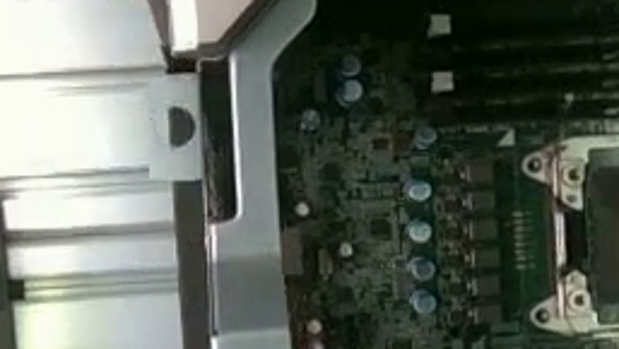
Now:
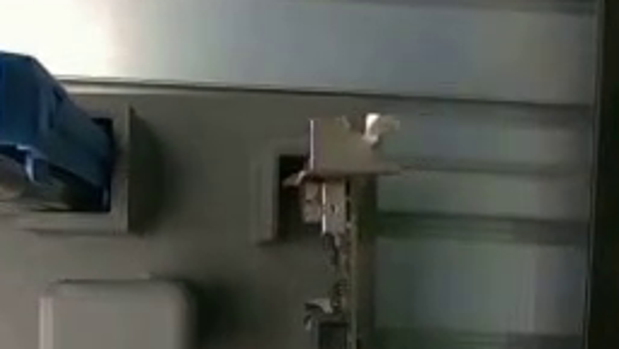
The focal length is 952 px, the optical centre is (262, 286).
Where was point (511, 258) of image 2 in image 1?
[131, 309]
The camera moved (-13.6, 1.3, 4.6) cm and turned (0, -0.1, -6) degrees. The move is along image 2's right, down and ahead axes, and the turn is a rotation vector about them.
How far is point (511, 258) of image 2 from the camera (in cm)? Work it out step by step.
Same point in image 1: (131, 309)
Lens distortion: small
With the camera's turn undone = (131, 309) rotated by (0, 0.1, 6) degrees = (131, 295)
Shift in x = 131 − 511 = -380 px
Pixels from centre = 131 − 262 = -131 px
Depth = (focal length × move right − pixels from centre × move ahead) / shift = (952 × (-13.6) − (-131) × 4.6) / (-380) = (-12947.2 − (-602.6)) / (-380) = -12344.6 / (-380) = 32.5 cm
